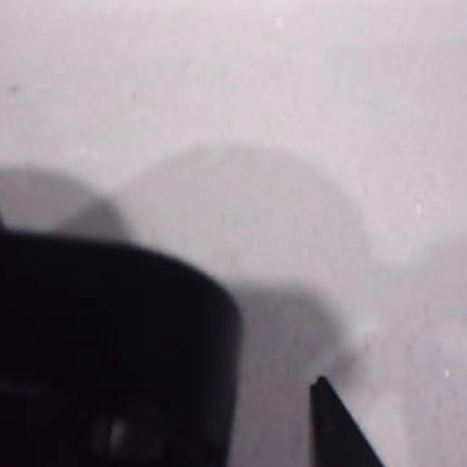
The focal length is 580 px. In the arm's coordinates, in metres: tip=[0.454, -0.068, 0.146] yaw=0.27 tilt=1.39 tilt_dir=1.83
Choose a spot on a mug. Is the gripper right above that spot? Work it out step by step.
Mug: at (19, 354)
Going straight down, the gripper lands: below the picture
Gap right in the picture ≈ -0.016 m
Gap up in the picture ≈ -0.018 m (as if seen from straight overhead; perspective puts the point's pixel above the landing spot)
Picture right, in the arm's axes = (cos(yaw), sin(yaw)) = (cos(0.27), sin(0.27)) = (0.964, 0.267)
Picture up, in the arm's axes = (-sin(yaw), cos(yaw)) = (-0.267, 0.964)
Move = gap right × picture right + gap up × picture up = -0.016 × (0.964, 0.267) + (-0.018) × (-0.267, 0.964) = (-0.011, -0.022) m
Goal = tip + move = (0.454, -0.068) + (-0.011, -0.022) = (0.443, -0.090) m
Distance to move = √((-0.011)² + (-0.022)²) = 0.025 m
Lined up (within 0.02 m)? 0.025 ≥ 0.02, so no
